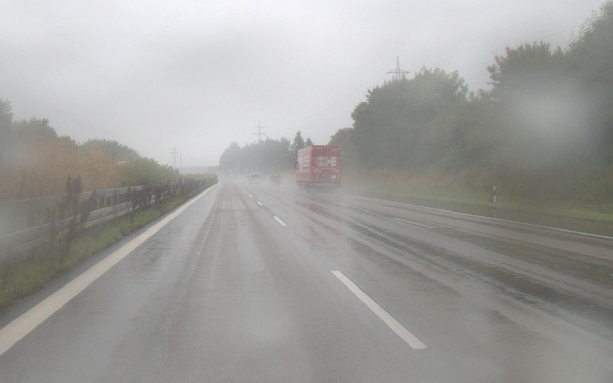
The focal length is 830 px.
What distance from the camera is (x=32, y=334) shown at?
775 cm

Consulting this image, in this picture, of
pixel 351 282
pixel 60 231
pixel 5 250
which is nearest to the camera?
pixel 5 250

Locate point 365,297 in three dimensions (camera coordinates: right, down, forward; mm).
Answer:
(736, 1261, 10535)

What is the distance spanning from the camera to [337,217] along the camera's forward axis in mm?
70661

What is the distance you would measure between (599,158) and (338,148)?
30530 millimetres

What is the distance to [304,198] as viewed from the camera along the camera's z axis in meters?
70.5

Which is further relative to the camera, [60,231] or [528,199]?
[528,199]

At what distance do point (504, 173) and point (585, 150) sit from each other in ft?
27.1

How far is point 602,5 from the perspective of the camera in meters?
47.7

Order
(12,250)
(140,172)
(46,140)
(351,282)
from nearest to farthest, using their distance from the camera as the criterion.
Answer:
(12,250)
(351,282)
(46,140)
(140,172)

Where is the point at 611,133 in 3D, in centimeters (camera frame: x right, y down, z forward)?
(1542, -279, 4307)

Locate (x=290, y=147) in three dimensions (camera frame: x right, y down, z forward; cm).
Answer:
(-141, -354, 7036)

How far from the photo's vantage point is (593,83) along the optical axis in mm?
44260

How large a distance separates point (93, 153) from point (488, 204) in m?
25.8

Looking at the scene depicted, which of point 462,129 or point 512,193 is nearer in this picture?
point 512,193

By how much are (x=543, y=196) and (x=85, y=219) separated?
34.8 metres

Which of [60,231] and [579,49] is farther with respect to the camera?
[579,49]

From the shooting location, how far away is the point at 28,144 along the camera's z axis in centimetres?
1961

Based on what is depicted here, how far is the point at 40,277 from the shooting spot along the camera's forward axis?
11.2 m

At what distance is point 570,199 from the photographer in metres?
41.7

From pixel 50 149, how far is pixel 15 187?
163 cm

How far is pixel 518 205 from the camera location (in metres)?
41.0

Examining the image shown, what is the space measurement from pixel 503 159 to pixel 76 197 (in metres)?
45.1
